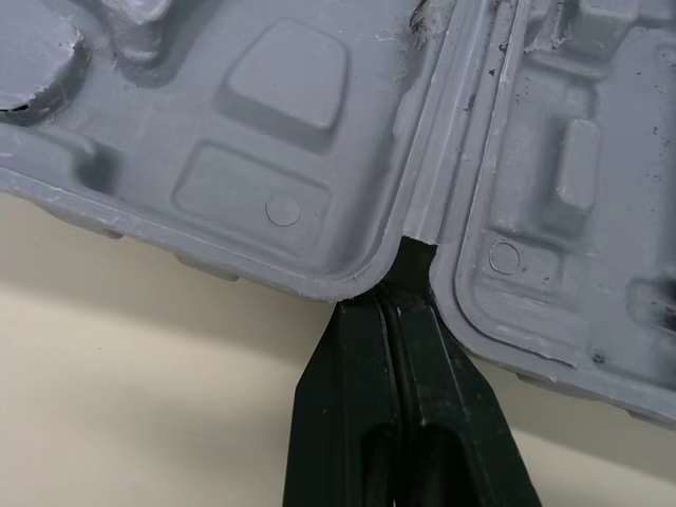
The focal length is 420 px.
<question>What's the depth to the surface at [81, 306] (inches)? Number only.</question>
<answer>3.8</answer>
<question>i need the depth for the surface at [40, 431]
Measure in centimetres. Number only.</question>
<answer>9.1</answer>
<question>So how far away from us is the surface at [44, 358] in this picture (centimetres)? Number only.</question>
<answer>9.5</answer>
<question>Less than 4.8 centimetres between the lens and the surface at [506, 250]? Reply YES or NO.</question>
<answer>NO</answer>
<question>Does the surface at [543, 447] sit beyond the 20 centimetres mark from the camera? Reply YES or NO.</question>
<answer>NO</answer>
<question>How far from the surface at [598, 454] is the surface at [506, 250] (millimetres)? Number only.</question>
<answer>52</answer>
